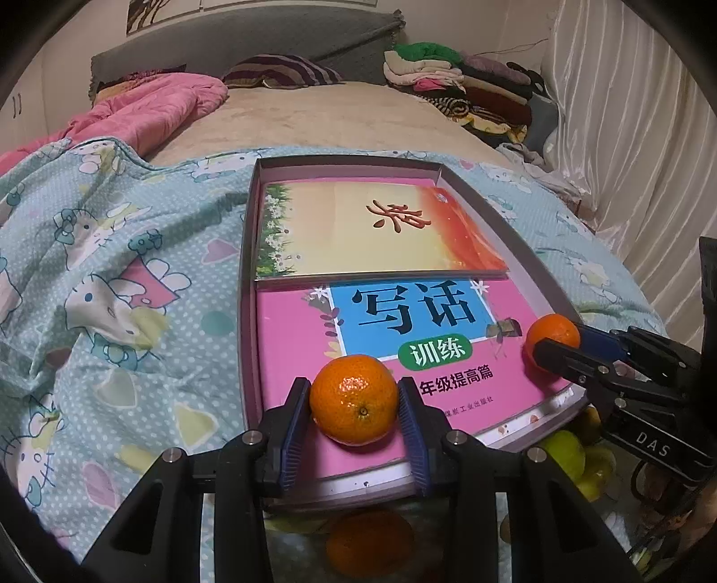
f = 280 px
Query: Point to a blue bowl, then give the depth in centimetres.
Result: I don't see the blue bowl anywhere in the frame.
Query: Find an orange and give the pixel.
Result: x=354, y=404
Query: From the camera, how far is the pink book seen at x=296, y=341? No need to be exact. Use a full sentence.
Result: The distance between the camera and the pink book seen at x=296, y=341 comes out to 16 centimeters.
Query: distance from the surface at x=308, y=177 to the surface at x=390, y=289? No need to be exact. Use a full sentence.
Result: The actual distance between the surface at x=308, y=177 and the surface at x=390, y=289 is close to 17 centimeters.
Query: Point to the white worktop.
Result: I can't find the white worktop in this picture.
Query: How much distance separates the camera from the surface at x=383, y=168? No need to be exact. Use a full sentence.
Result: Along the camera's viewing axis, the surface at x=383, y=168 is 29 centimeters out.
